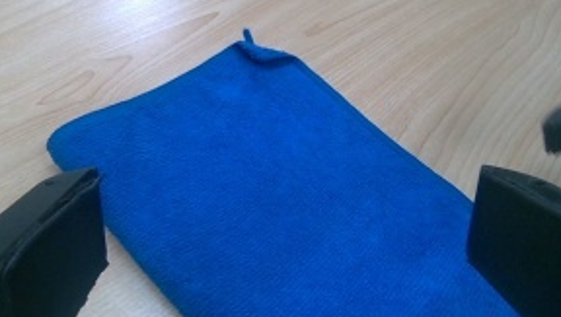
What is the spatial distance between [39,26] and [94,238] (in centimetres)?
22.7

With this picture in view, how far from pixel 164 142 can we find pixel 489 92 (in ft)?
0.709

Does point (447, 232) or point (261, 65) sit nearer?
point (447, 232)

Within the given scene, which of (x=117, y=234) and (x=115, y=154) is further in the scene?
(x=115, y=154)

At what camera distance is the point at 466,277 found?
0.208 meters

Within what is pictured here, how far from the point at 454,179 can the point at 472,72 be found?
0.098 metres

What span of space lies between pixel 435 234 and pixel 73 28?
24.3 cm

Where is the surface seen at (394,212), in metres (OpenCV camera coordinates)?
(0.057, 0.028, 0.219)

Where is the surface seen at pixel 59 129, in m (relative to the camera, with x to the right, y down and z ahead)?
(-0.113, -0.015, 0.206)

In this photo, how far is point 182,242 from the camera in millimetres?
187

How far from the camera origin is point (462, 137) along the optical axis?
0.867 feet

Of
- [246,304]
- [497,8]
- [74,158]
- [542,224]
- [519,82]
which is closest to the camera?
[542,224]

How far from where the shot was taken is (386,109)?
266 millimetres

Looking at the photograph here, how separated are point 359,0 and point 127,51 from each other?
7.03 inches

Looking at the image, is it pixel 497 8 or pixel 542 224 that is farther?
pixel 497 8

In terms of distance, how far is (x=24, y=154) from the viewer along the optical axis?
200mm

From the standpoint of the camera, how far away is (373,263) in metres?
0.201

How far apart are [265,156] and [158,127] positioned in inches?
2.33

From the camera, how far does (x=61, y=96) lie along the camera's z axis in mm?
225

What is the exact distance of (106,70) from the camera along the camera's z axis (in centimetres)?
24.1

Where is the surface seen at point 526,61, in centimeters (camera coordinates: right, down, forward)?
(17.6, -7.0, 32.2)

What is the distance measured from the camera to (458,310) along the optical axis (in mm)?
198

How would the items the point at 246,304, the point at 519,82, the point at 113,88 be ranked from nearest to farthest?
the point at 246,304 → the point at 113,88 → the point at 519,82
